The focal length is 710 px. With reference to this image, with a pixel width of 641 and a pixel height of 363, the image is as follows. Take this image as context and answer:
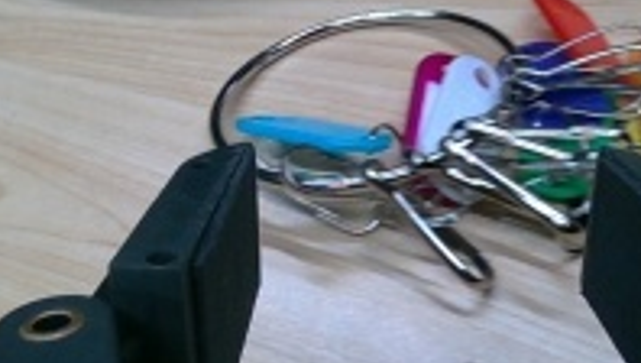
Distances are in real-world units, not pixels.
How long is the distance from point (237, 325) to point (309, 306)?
73 mm

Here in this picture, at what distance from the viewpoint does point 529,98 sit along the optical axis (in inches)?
6.98

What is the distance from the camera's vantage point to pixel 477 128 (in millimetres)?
162

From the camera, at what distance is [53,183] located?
0.20 m

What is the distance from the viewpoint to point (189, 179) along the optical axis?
0.309 feet

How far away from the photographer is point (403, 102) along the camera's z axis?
20.3 cm

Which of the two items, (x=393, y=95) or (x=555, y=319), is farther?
(x=393, y=95)

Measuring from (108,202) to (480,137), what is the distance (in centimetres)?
9.9

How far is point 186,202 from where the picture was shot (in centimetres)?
8.7

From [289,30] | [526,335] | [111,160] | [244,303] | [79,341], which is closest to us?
[79,341]

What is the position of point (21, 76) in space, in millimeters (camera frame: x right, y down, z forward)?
(-97, -34, 234)

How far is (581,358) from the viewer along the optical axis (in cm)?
14.5

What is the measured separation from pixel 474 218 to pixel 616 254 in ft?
0.26

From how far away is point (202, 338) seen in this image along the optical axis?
0.247 ft

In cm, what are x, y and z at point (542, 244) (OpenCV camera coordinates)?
(5.3, 1.5, 16.4)

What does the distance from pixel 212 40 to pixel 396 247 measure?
10.4cm

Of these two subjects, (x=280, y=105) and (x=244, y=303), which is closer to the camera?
(x=244, y=303)

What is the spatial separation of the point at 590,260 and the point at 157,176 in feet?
0.42

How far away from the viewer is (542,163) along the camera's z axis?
0.16 meters

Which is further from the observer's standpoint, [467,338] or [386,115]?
[386,115]

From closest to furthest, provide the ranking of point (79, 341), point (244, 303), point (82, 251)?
point (79, 341)
point (244, 303)
point (82, 251)

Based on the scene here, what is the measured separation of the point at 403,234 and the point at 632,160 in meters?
0.08

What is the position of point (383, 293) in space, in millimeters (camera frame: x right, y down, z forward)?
(15, 26, 162)
